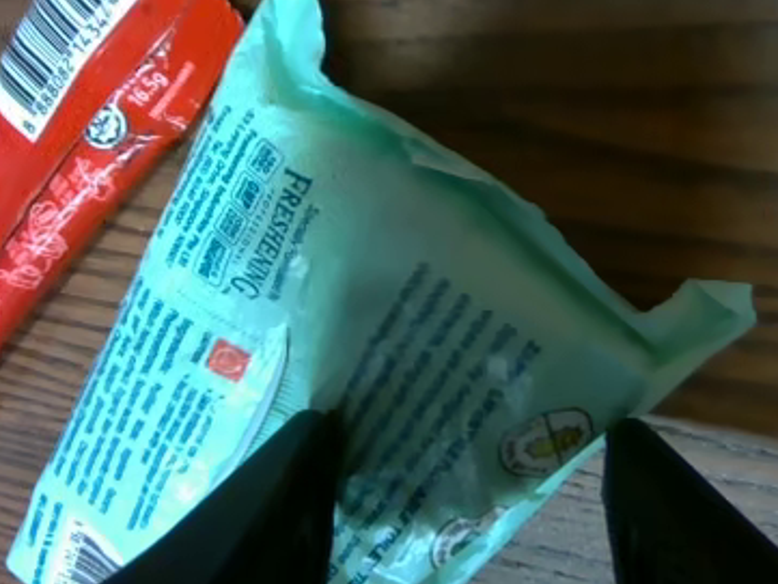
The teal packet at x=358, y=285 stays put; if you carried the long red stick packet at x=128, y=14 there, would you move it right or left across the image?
right
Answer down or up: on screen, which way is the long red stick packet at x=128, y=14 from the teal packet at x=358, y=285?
up
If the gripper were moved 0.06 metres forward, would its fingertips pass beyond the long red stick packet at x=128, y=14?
Yes
